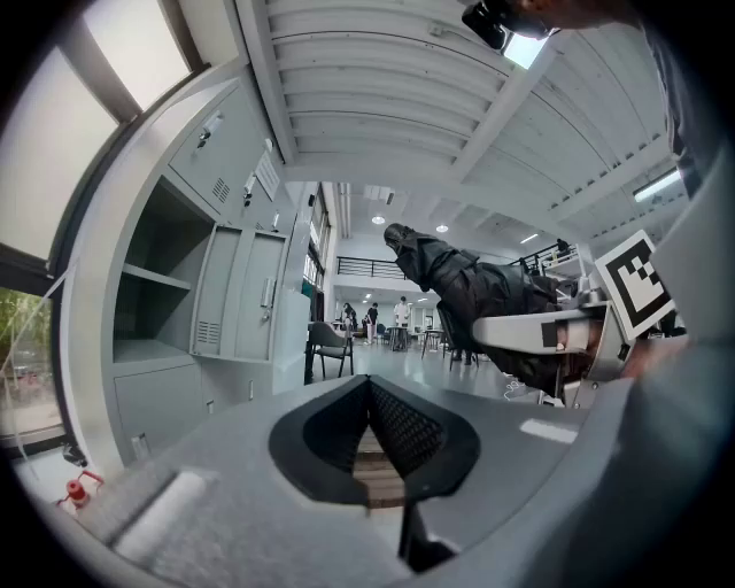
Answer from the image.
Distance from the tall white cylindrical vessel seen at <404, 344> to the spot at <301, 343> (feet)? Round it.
The camera can't see the tall white cylindrical vessel from here.
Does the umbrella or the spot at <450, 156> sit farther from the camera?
the spot at <450, 156>
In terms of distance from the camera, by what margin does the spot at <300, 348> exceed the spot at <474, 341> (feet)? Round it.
4 ft
